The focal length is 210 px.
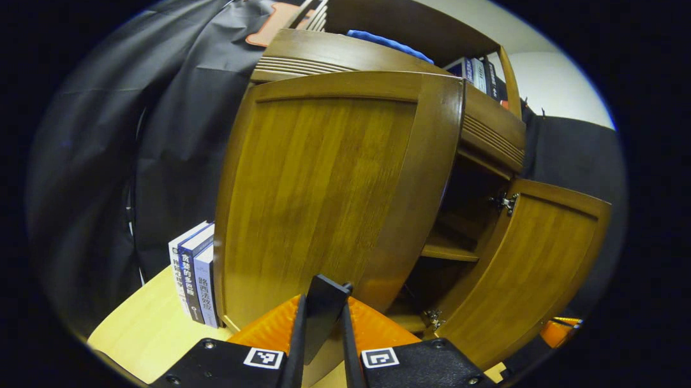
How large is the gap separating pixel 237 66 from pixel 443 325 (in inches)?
42.11

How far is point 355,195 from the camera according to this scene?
5.79 inches

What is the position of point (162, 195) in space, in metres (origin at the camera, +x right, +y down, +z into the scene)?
(-0.563, -0.002, 0.445)

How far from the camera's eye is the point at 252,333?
72 mm

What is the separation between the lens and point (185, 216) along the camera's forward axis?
533 mm

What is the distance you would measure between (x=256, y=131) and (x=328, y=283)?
206 millimetres

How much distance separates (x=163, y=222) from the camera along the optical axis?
460 millimetres

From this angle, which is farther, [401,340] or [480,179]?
[480,179]

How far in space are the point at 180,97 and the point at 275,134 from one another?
537mm

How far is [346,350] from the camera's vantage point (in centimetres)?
6.6

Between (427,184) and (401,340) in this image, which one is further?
(427,184)

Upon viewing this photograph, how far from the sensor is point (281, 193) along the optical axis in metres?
0.187

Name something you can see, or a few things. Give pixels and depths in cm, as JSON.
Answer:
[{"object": "dark upright handle", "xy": [324, 309], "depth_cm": 11.6}, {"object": "books", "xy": [201, 276], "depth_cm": 29.2}]

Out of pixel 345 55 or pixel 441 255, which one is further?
pixel 441 255

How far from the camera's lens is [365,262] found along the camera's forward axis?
139mm

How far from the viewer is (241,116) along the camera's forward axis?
9.53 inches

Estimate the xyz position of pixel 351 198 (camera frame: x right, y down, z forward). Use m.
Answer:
(0.005, 0.004, 0.148)

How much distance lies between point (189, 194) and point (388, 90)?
0.678 metres
